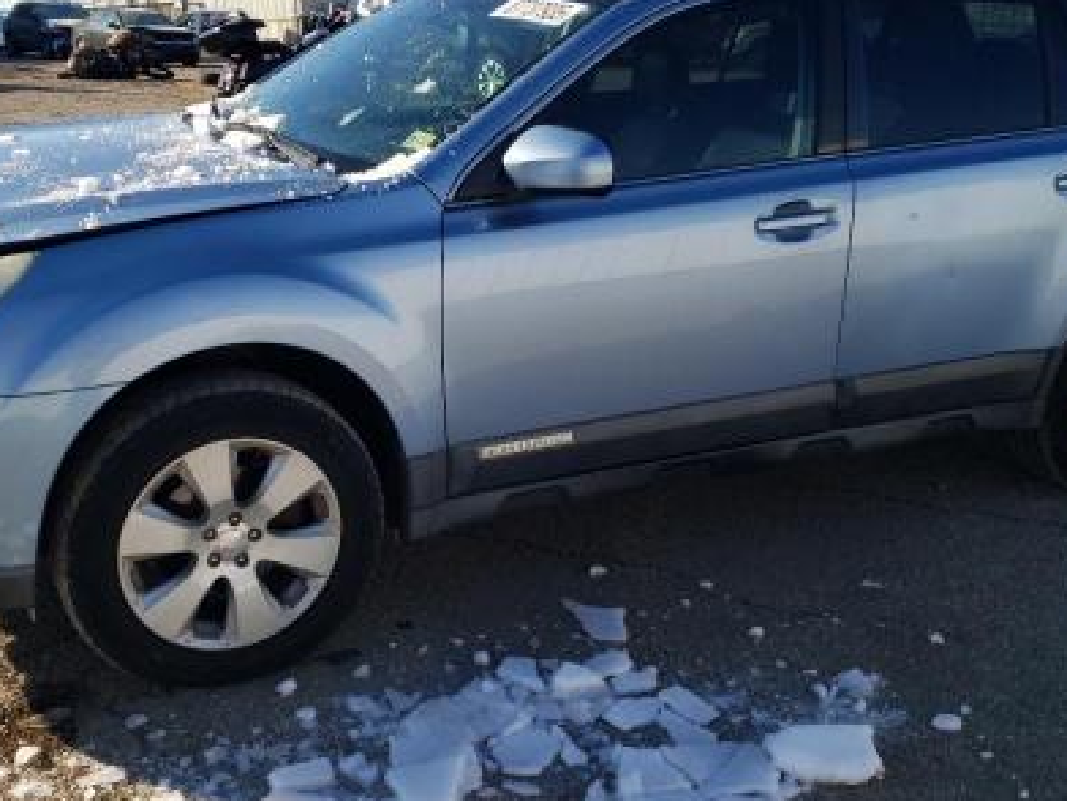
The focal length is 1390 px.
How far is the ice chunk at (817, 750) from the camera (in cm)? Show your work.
Opposite edges: (767, 752), (879, 752)
Actual span ~ 24.7 cm
Span in pixels = 879 - 767 = 112 px
Depth = focal length * actual span / span in pixels = 1390 * 24.7 / 112 = 306.5 cm
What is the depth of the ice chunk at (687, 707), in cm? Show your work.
Opposite edges: (657, 694), (718, 718)
Actual span ~ 15.4 cm
Span in pixels = sqrt((718 - 657)**2 + (718 - 694)**2) = 66 px
Depth = focal length * actual span / span in pixels = 1390 * 15.4 / 66 = 324.3 cm
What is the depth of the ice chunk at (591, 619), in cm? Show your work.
Opposite edges: (563, 606), (626, 614)
Actual span ~ 16.5 cm
Span in pixels = sqrt((626 - 563)**2 + (614 - 606)**2) = 64 px
Depth = focal length * actual span / span in pixels = 1390 * 16.5 / 64 = 358.4 cm
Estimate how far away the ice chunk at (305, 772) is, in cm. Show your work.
Opposite edges: (268, 787), (335, 770)
Actual span ~ 14.7 cm
Span in pixels = sqrt((335 - 268)**2 + (787 - 770)**2) = 69 px
Depth = focal length * actual span / span in pixels = 1390 * 14.7 / 69 = 296.1 cm
